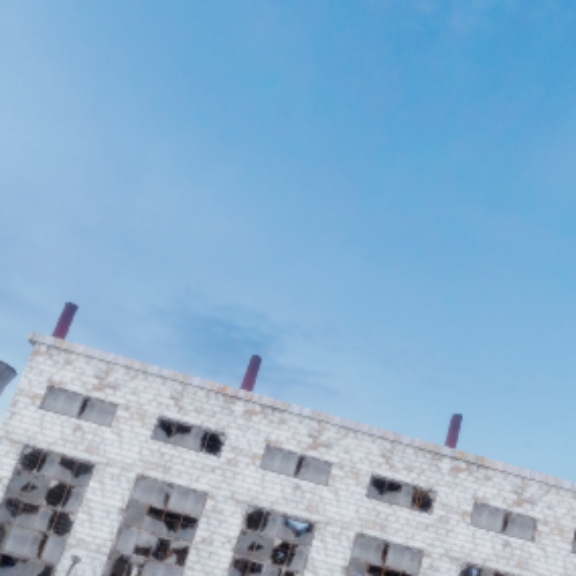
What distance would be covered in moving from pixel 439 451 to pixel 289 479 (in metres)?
6.39

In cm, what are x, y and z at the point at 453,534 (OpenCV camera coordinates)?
(677, 1016, 2453)

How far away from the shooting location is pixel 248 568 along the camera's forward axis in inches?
1594

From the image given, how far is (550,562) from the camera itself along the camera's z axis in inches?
945

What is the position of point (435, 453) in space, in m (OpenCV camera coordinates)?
(6.23, 7.09, 26.08)

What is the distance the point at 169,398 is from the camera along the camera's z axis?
27.1 m

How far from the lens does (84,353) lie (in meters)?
27.6

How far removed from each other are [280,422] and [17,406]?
409 inches

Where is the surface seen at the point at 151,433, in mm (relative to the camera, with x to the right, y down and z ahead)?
(-5437, 6106, 26405)

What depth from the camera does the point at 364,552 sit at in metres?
40.0

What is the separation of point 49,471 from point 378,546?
859 inches

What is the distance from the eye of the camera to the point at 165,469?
25.7m

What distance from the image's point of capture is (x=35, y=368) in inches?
1087

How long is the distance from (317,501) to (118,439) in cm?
833

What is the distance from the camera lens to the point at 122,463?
84.6ft

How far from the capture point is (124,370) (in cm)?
2765

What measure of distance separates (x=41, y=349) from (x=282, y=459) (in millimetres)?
14710

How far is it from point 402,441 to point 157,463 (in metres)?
10.0
